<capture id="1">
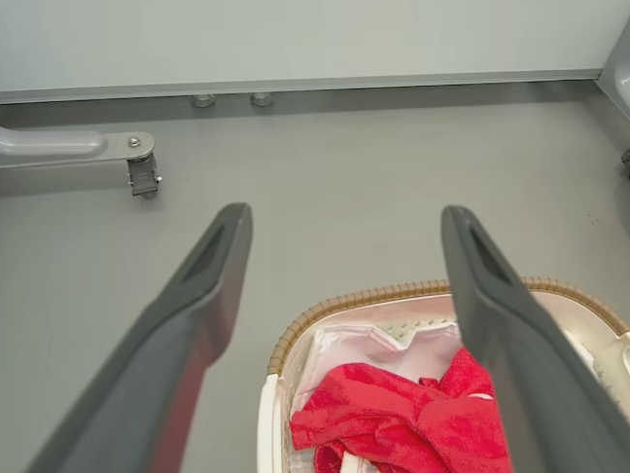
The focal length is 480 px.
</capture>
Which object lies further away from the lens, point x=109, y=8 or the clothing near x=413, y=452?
point x=109, y=8
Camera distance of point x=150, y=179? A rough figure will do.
60 centimetres
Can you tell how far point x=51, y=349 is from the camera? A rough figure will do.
52 centimetres
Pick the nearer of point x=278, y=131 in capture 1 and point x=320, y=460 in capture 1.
point x=320, y=460 in capture 1
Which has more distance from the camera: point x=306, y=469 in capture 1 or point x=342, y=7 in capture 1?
point x=342, y=7 in capture 1
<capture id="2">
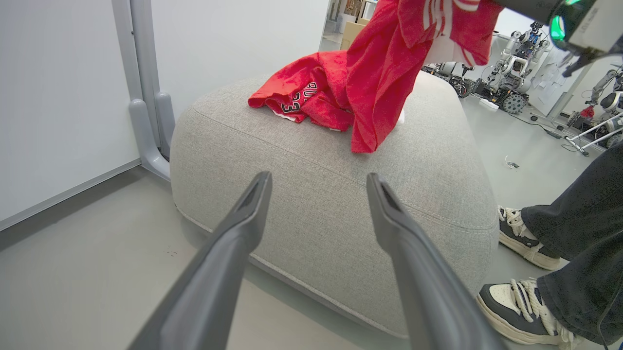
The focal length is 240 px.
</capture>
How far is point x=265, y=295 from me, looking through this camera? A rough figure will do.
48 centimetres
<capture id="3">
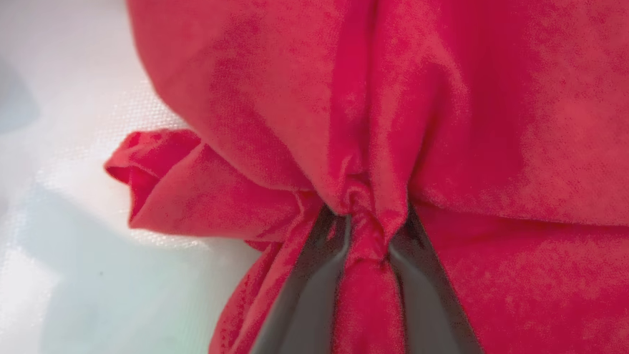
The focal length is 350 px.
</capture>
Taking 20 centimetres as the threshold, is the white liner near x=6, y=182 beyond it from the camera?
no
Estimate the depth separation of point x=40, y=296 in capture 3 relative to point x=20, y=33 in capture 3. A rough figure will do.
4 centimetres
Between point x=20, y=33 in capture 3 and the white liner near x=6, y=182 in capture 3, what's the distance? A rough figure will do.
5 centimetres
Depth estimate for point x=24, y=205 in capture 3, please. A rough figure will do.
12 centimetres
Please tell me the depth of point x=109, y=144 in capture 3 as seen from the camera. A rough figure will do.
12 centimetres
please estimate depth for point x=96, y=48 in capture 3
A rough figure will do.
10 centimetres
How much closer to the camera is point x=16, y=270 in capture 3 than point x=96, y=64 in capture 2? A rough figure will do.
32 centimetres
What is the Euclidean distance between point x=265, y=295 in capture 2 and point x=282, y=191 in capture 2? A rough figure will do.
28 centimetres
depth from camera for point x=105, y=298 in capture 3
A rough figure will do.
14 centimetres
